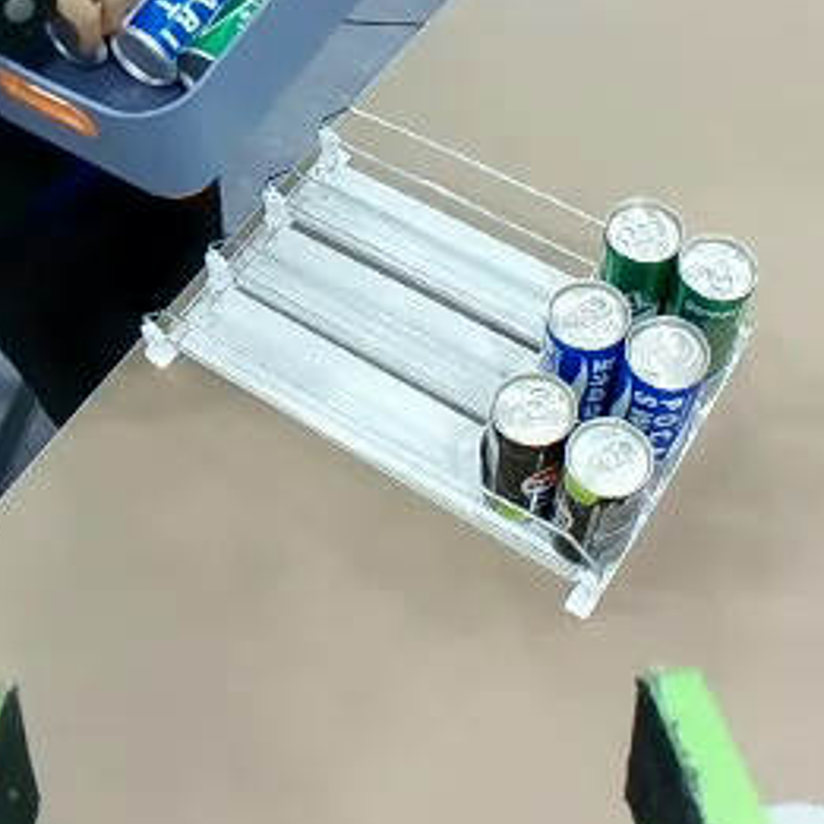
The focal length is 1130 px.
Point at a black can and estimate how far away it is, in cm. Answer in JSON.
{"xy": [535, 408], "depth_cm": 66.3}
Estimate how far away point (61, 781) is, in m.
0.689
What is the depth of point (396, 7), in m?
2.303
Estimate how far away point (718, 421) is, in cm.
78.6
